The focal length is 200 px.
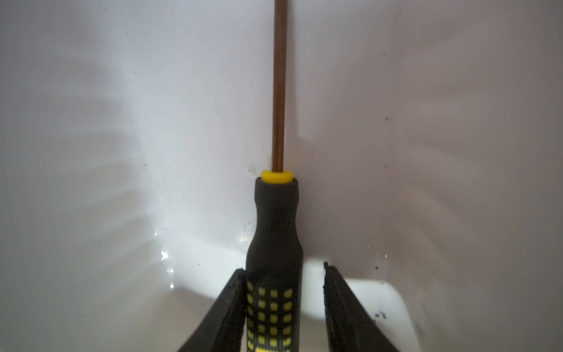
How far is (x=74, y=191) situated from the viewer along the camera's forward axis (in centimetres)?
8.7

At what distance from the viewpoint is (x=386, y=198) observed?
8.7 centimetres

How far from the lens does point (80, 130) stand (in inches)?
3.43

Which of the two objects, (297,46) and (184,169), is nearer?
(297,46)

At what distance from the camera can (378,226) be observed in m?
0.092

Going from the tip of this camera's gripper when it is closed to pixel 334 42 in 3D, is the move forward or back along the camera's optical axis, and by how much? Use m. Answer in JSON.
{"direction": "back", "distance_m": 0.019}

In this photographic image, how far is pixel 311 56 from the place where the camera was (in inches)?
3.14

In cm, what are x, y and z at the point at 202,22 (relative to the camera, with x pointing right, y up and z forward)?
(-3.4, 6.1, 8.4)

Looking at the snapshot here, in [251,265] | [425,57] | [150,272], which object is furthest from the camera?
[150,272]

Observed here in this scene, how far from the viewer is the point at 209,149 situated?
99 mm

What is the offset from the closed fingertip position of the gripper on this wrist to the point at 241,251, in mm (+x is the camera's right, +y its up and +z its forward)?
(-23, 10, 18)

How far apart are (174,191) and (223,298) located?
0.201 ft

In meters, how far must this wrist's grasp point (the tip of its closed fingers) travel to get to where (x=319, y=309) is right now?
0.035

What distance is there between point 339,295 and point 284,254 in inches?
1.03

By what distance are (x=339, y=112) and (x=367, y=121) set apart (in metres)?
0.012

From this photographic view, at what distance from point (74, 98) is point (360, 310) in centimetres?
13.9

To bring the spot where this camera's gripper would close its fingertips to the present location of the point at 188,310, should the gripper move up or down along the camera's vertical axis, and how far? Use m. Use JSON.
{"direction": "down", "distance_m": 0.033}

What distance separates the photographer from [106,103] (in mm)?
94

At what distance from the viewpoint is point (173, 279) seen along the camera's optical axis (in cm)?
12.9

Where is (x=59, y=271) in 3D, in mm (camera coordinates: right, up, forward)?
(-98, -40, 87)

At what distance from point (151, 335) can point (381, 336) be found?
0.126 m

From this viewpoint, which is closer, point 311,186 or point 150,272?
point 311,186

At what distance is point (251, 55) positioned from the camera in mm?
84

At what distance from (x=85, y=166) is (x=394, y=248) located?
146 mm

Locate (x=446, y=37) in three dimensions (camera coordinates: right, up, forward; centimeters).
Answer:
(5.4, 4.2, 6.4)

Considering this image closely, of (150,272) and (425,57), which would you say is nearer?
(425,57)

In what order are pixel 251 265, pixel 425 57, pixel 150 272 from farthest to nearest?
pixel 150 272, pixel 251 265, pixel 425 57
